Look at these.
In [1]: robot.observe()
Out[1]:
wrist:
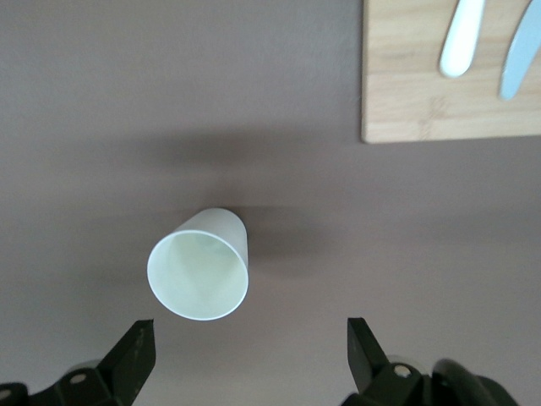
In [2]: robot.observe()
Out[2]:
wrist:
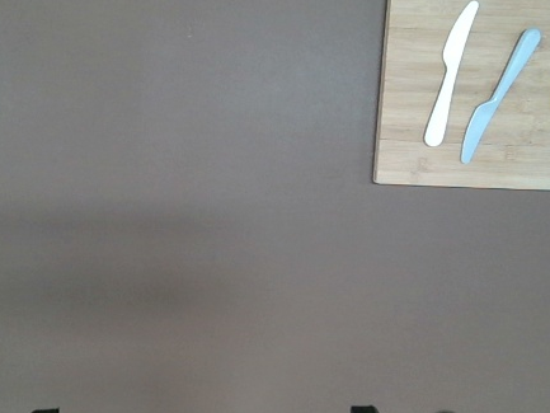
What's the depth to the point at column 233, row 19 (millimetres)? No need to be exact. 609
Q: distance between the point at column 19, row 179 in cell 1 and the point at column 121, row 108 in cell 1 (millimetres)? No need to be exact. 126
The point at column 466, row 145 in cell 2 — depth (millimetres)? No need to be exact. 639
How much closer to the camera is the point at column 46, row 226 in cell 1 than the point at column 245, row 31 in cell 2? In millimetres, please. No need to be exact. 290
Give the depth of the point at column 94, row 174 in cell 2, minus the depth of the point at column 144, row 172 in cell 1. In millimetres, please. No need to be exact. 318
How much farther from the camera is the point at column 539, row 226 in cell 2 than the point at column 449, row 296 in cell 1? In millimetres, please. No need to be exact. 341
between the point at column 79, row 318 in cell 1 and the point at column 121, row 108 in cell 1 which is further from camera point at column 79, row 318 in cell 1
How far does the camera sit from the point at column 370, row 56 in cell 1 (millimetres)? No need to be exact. 255
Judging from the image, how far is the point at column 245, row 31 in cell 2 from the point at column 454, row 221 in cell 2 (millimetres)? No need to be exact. 362
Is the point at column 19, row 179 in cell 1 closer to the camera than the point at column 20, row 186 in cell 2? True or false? true
